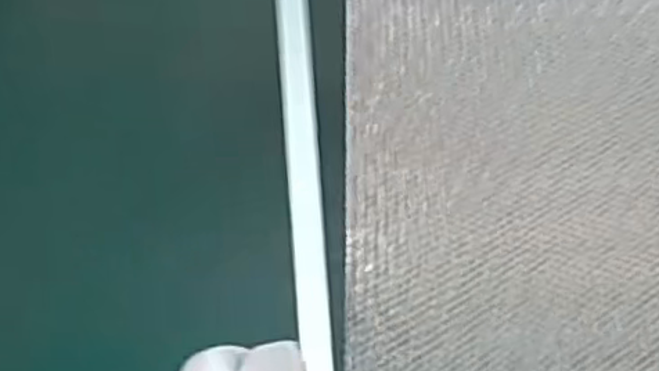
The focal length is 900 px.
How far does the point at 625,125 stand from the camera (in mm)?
478

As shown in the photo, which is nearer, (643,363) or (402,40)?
(643,363)

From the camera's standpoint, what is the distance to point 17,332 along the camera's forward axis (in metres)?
0.49

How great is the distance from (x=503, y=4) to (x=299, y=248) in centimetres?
23.0

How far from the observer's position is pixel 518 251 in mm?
439

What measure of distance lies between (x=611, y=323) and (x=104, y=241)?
28.0cm

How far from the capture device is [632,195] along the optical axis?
451mm

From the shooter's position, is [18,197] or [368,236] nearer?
[368,236]

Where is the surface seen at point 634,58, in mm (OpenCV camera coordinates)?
(172, -72, 499)

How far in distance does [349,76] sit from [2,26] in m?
0.22

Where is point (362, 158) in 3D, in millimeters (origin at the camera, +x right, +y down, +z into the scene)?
(17, -14, 466)

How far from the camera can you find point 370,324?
41.2cm

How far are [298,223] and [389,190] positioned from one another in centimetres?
9.4

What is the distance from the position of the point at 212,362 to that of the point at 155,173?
211 millimetres

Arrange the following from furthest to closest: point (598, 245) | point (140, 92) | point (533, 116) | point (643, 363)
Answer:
point (140, 92), point (533, 116), point (598, 245), point (643, 363)

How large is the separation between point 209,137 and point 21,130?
0.10 meters

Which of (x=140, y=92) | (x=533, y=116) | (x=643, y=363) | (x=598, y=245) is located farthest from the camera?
(x=140, y=92)

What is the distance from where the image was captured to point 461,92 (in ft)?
1.63

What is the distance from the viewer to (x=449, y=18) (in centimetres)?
51.9

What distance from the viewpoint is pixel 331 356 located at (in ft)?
1.15

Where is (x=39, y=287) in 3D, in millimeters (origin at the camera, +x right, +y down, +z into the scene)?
(-152, 55, 505)

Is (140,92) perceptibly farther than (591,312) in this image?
Yes

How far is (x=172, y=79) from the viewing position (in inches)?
22.70
